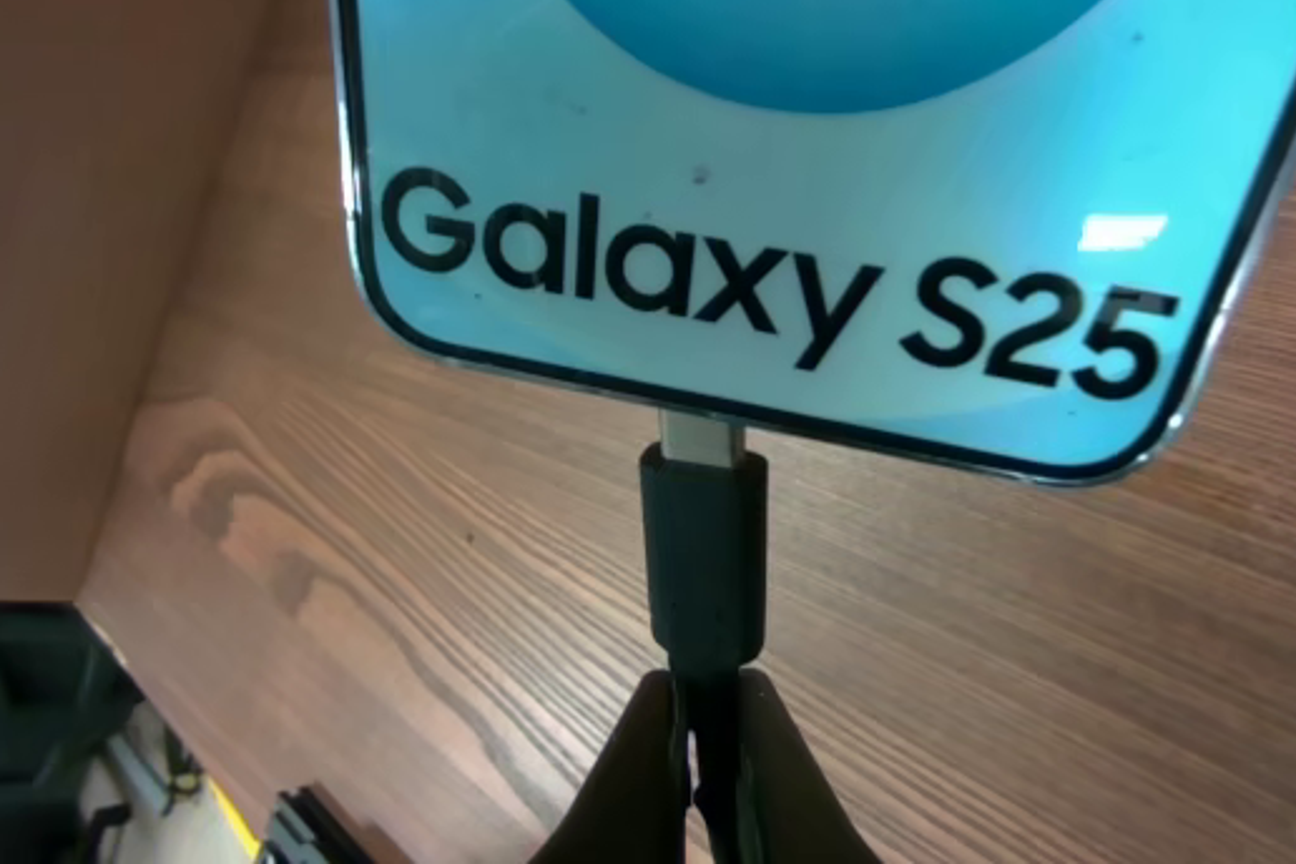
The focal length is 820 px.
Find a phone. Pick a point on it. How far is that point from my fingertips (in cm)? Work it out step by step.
Where the fingertips would meet: at (706, 708), depth ≈ 9.5 cm
Phone: at (847, 202), depth ≈ 5.8 cm
Forward = object depth - fingertip depth = 5.8 - 9.5 = -3.7 cm
Right of the fingertips ≈ 1.0 cm
Down from the fingertips ≈ -5.0 cm
Distance = √(forward² + right² + down²) = √((-3.7)² + 1.0² + (-5.0)²) = 6.3 cm
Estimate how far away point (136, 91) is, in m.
0.667
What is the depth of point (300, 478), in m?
0.583
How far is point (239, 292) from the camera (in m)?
0.677
